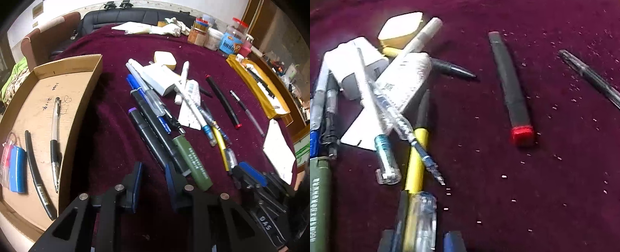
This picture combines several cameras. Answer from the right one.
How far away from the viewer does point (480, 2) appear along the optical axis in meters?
0.388

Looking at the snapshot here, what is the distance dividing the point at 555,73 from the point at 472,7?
20.0 centimetres

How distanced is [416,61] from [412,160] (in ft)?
0.324

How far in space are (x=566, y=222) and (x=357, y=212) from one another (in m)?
0.114

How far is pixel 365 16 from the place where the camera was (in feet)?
1.441

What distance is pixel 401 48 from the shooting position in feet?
0.979

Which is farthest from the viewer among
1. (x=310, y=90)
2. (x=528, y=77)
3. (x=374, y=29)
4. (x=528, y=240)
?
(x=374, y=29)

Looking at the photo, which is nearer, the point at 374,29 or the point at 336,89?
the point at 336,89

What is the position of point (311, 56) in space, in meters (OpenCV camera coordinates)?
(-0.211, -0.105, 0.349)

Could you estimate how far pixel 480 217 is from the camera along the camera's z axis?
0.138 metres

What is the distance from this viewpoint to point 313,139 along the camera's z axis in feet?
0.635

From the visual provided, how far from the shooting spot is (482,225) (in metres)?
0.134

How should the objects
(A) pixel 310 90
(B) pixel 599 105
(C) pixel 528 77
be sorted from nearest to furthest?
1. (B) pixel 599 105
2. (C) pixel 528 77
3. (A) pixel 310 90

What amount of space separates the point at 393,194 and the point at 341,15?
1.538ft

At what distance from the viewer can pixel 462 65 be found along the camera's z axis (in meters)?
0.254

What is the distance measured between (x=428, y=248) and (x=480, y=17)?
0.977 feet

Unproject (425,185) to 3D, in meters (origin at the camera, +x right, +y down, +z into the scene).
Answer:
(-0.022, 0.034, 0.157)

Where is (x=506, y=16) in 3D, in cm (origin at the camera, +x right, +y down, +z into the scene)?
(5.4, -13.7, 33.3)

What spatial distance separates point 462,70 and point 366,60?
83mm

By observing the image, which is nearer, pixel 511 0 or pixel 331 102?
pixel 331 102

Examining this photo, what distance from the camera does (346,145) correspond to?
0.192 metres

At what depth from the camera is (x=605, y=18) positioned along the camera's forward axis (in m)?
0.307
